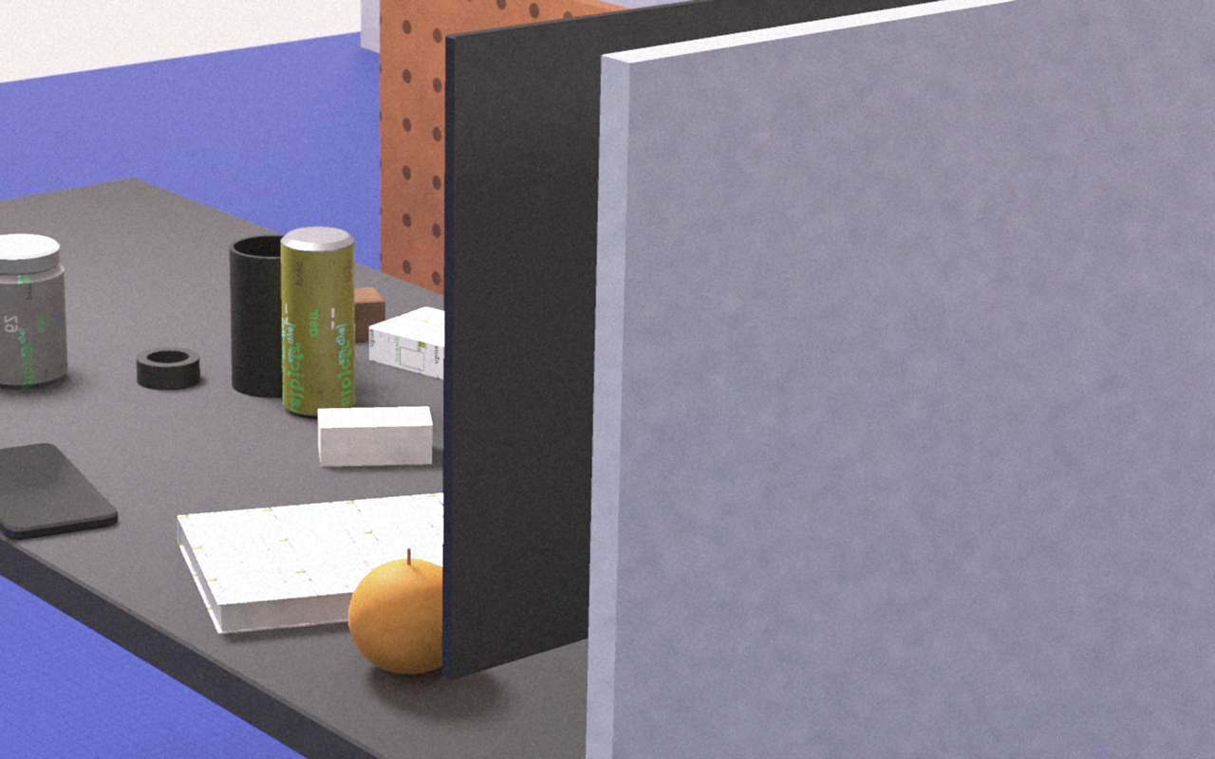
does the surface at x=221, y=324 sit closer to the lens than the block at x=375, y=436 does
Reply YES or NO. NO
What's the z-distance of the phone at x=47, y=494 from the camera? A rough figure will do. 2.0 m
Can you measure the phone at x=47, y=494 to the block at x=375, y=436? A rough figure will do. 0.2 m
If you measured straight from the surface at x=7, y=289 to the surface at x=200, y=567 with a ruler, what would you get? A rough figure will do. 0.4 m
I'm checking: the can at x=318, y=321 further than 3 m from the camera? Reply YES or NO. NO
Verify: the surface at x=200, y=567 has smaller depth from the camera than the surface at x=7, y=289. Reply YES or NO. YES
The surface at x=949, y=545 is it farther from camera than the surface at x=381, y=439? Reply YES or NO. NO
